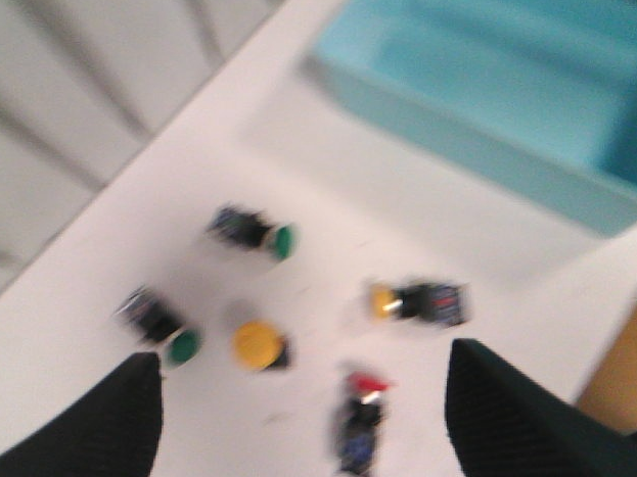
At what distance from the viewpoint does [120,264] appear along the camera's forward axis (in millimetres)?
515

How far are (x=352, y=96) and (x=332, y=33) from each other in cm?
6.4

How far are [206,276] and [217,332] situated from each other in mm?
57

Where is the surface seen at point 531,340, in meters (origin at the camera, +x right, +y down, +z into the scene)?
(0.183, 0.087, 0.438)

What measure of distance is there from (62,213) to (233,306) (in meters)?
0.213

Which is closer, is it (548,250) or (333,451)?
(333,451)

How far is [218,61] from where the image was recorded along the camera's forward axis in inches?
22.79

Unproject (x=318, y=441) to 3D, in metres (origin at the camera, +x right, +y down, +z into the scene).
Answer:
(0.000, 0.172, 0.435)

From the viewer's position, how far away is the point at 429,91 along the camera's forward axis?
0.530m

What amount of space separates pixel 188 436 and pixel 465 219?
321 mm

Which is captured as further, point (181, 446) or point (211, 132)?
point (211, 132)

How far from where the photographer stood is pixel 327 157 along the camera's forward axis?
1.718 ft

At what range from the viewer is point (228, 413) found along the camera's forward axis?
45.2cm

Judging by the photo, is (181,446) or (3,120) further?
(181,446)

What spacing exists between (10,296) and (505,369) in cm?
55.4

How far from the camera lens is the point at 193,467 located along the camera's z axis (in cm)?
44.1

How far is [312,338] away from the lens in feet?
1.522

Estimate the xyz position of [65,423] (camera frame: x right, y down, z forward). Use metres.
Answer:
(-0.039, 0.028, 0.079)

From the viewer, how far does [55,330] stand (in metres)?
0.501

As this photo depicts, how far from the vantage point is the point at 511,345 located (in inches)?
17.28

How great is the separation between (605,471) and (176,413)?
441mm

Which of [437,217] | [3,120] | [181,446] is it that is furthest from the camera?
[437,217]

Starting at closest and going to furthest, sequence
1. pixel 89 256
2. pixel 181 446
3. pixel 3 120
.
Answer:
pixel 3 120, pixel 181 446, pixel 89 256
